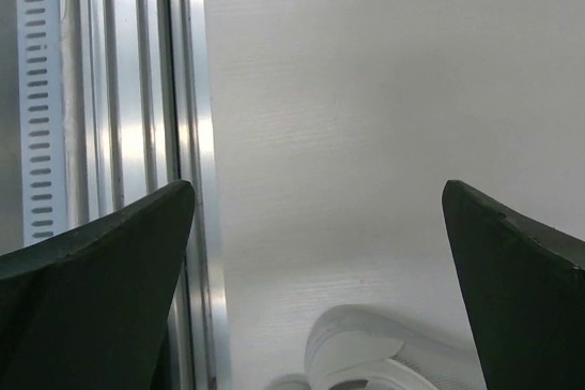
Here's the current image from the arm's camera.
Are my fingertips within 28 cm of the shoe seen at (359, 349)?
Yes

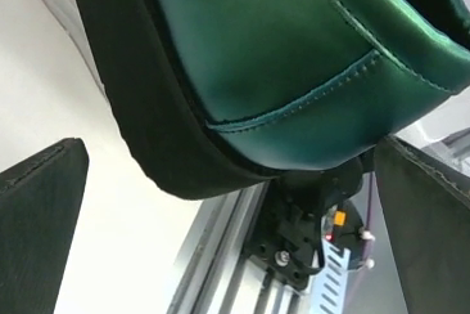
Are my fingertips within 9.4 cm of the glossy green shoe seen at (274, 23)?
Yes

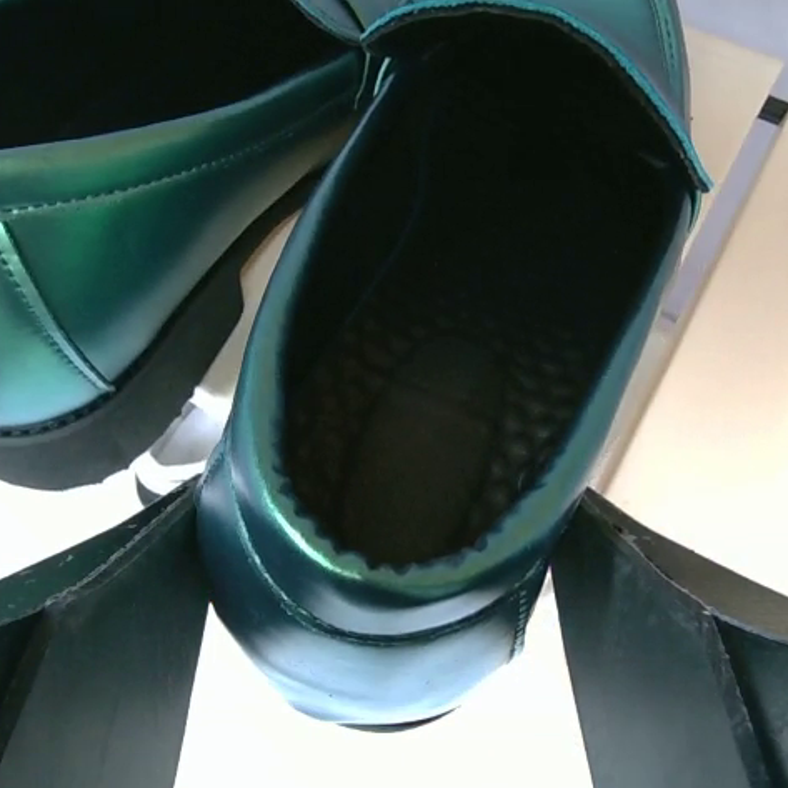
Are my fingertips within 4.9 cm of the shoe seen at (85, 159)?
No

